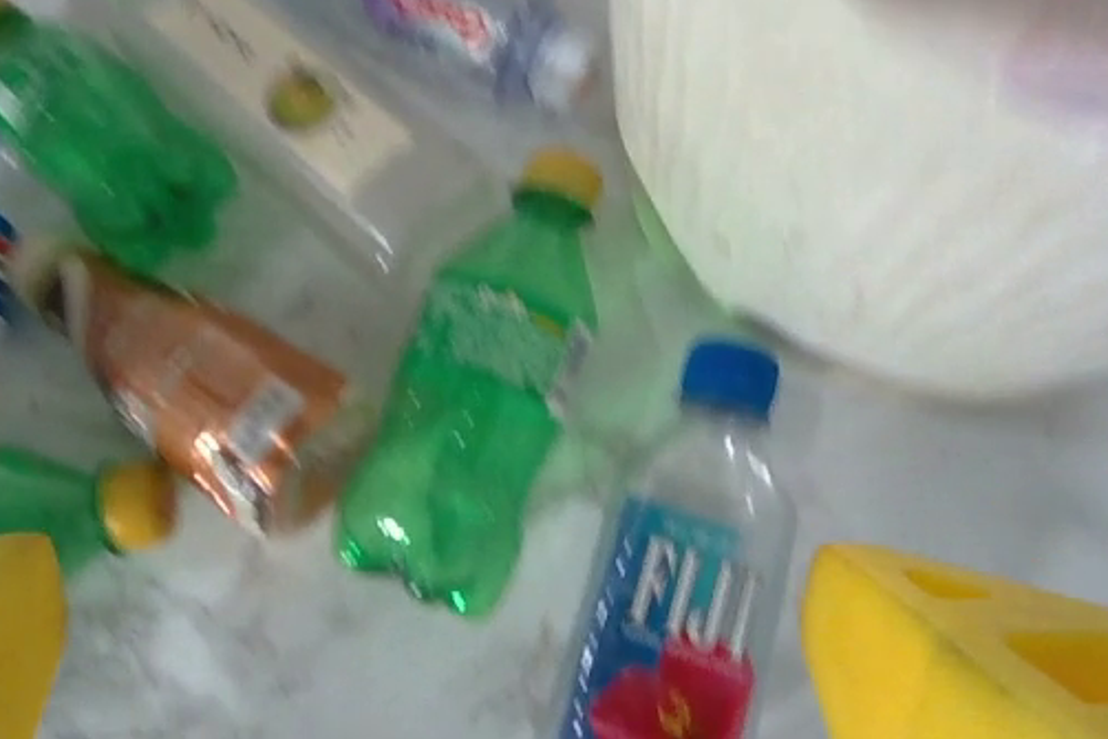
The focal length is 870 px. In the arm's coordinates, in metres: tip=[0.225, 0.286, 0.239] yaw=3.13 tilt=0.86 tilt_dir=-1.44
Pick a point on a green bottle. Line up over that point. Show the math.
Green bottle: pixel (433, 508)
Where the gripper would land: (545, 623)
Offset right in the image ≈ -0.029 m
Offset up in the image ≈ 0.032 m
Image right, in the arm's axes = (cos(yaw), sin(yaw)) = (cos(3.13), sin(3.13)) = (-1.000, 0.012)
Image up, in the arm's axes = (-sin(yaw), cos(yaw)) = (-0.012, -1.000)
Move = offset right * image right + offset up * image up = -0.029 * (-1.000, 0.012) + 0.032 * (-0.012, -1.000) = (0.029, -0.032) m
Goal = tip + move = (0.225, 0.286) + (0.029, -0.032) = (0.254, 0.254) m
Distance to move = sqrt(0.029^2 + (-0.032)^2) = 0.043 m
Lined up before moving (within 0.02 m)? 0.043 >= 0.02, so no
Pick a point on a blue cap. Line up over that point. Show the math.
Blue cap: pixel (727, 376)
Where the gripper would land: (545, 623)
Offset right in the image ≈ 0.064 m
Offset up in the image ≈ 0.073 m
Image right, in the arm's axes = (cos(yaw), sin(yaw)) = (cos(3.13), sin(3.13)) = (-1.000, 0.012)
Image up, in the arm's axes = (-sin(yaw), cos(yaw)) = (-0.012, -1.000)
Move = offset right * image right + offset up * image up = 0.064 * (-1.000, 0.012) + 0.073 * (-0.012, -1.000) = (-0.065, -0.072) m
Goal = tip + move = (0.225, 0.286) + (-0.065, -0.072) = (0.160, 0.214) m
Distance to move = sqrt((-0.065)^2 + (-0.072)^2) = 0.097 m
Lined up before moving (within 0.02 m)? 0.097 >= 0.02, so no
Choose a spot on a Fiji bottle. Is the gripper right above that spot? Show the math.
Fiji bottle: pixel (663, 669)
Where the gripper would land: (545, 623)
Offset right in the image ≈ 0.035 m
Offset up in the image ≈ -0.014 m
Image right, in the arm's axes = (cos(yaw), sin(yaw)) = (cos(3.13), sin(3.13)) = (-1.000, 0.012)
Image up, in the arm's axes = (-sin(yaw), cos(yaw)) = (-0.012, -1.000)
Move = offset right * image right + offset up * image up = 0.035 * (-1.000, 0.012) + (-0.014) * (-0.012, -1.000) = (-0.035, 0.014) m
Goal = tip + move = (0.225, 0.286) + (-0.035, 0.014) = (0.190, 0.300) m
Distance to move = sqrt((-0.035)^2 + 0.014^2) = 0.038 m
Lined up (within 0.02 m)? 0.038 >= 0.02, so no
